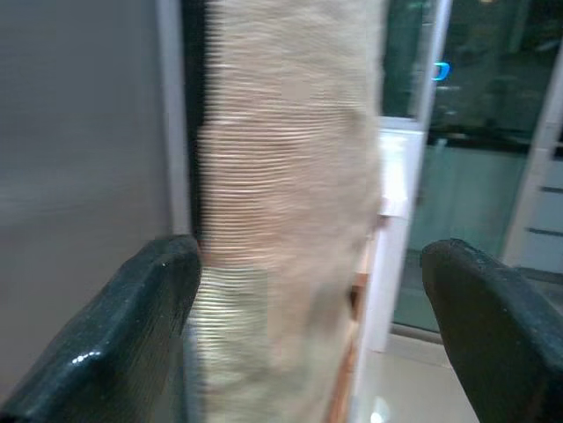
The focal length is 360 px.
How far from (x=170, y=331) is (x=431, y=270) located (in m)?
0.068

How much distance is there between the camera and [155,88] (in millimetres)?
118

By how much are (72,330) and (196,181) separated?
0.075 meters

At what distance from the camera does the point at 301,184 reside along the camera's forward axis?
0.159 m

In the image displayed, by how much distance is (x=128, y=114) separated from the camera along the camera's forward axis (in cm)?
12.4

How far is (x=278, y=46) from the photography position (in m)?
0.127

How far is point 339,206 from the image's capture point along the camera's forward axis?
0.226 metres

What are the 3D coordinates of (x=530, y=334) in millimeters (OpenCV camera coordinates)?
(42, 20, 59)

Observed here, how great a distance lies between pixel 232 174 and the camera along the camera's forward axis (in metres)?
0.129

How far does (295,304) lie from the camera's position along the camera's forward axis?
7.16 inches

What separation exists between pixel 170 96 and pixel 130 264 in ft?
0.225

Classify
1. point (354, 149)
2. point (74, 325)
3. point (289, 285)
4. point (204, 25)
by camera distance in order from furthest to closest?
1. point (354, 149)
2. point (289, 285)
3. point (204, 25)
4. point (74, 325)

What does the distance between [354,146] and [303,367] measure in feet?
0.461

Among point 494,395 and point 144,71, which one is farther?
point 144,71

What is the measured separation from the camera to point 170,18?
112 mm

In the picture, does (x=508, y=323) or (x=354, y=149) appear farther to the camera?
(x=354, y=149)

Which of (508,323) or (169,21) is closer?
(508,323)

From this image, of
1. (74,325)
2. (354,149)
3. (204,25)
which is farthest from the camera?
(354,149)

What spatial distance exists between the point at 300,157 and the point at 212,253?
55mm

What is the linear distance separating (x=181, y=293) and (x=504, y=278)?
0.237 ft

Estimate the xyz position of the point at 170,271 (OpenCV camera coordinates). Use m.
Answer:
(-0.025, 0.013, 0.080)

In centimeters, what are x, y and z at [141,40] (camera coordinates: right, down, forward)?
(-4.5, -5.5, 11.4)

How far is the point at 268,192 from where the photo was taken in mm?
141
